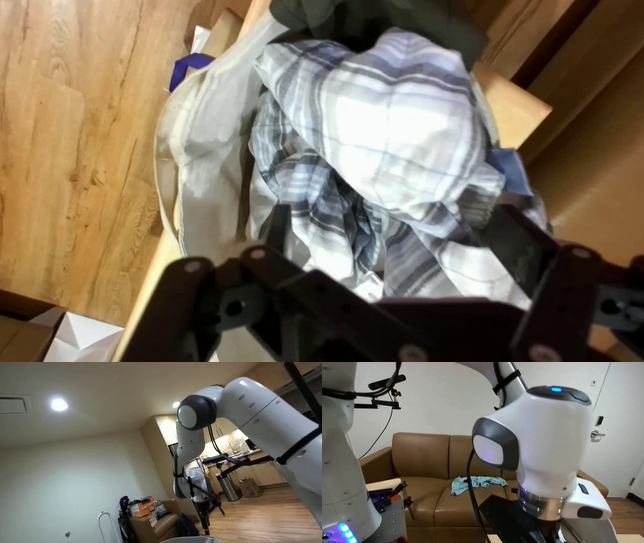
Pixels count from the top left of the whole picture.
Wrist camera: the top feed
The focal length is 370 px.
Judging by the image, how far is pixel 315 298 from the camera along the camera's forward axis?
8.8 centimetres

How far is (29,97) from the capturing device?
1.013 m

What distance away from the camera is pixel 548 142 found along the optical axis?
788 millimetres

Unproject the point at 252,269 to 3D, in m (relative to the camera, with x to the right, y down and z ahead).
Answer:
(-0.021, 0.026, 0.108)

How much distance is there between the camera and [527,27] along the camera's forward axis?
91.8 cm

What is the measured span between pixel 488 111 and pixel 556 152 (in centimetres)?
63.4

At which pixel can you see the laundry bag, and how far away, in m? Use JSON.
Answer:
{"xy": [206, 175], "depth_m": 0.318}

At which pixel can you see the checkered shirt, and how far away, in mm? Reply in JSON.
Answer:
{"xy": [397, 121], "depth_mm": 203}

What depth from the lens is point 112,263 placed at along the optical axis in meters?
1.353

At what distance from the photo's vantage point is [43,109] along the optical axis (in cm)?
103.3

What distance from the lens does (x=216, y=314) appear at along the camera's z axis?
111 mm

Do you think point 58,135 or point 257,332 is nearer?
point 257,332

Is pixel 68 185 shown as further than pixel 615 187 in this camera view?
Yes

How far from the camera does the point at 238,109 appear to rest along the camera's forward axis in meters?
0.329

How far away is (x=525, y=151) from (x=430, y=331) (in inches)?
34.25

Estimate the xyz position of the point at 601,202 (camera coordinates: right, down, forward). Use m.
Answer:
(0.528, 0.041, 0.702)

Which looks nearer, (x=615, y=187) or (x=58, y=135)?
(x=615, y=187)

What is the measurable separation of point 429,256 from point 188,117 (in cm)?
20.3

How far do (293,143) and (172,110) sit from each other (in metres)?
0.098

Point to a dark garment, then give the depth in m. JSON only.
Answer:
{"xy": [372, 20], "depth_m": 0.259}
